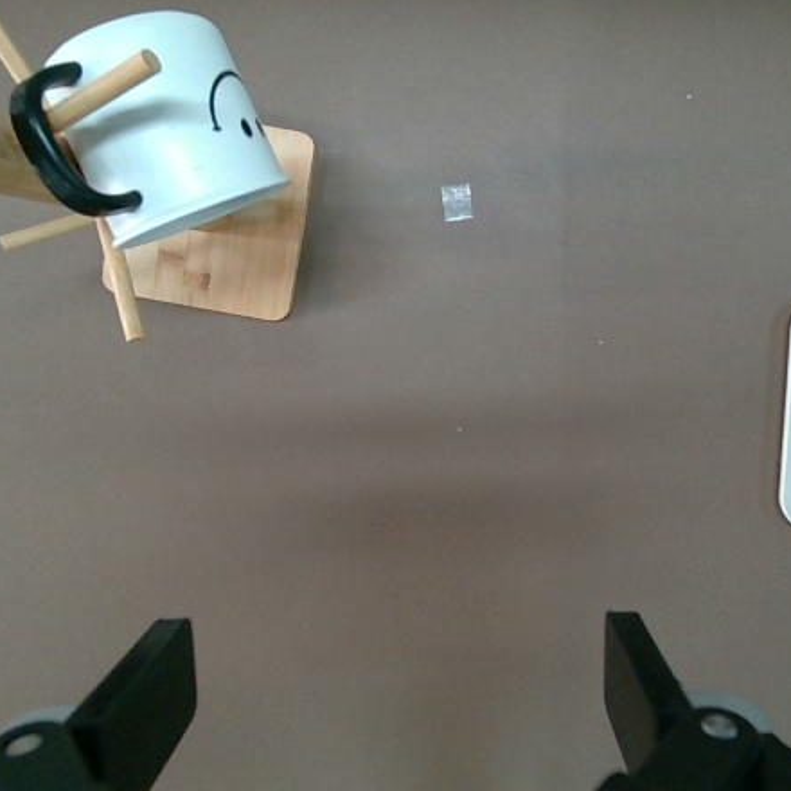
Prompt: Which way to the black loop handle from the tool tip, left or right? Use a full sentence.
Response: From the hand's current position, the black loop handle is to the left.

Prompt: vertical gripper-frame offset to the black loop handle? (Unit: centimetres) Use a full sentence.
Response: On the wrist cam picture, the black loop handle is away from where the fingers aim, vertically, by 13.1 centimetres up.

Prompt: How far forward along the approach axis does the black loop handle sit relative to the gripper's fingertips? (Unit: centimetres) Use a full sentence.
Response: In the gripper's forward direction, the gap from the tips to the black loop handle measures 13.1 centimetres.

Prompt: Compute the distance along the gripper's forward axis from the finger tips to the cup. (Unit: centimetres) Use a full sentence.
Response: For the fingertips to be even with the cup, the arm must advance 16.0 centimetres.

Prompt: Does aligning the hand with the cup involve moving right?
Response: No.

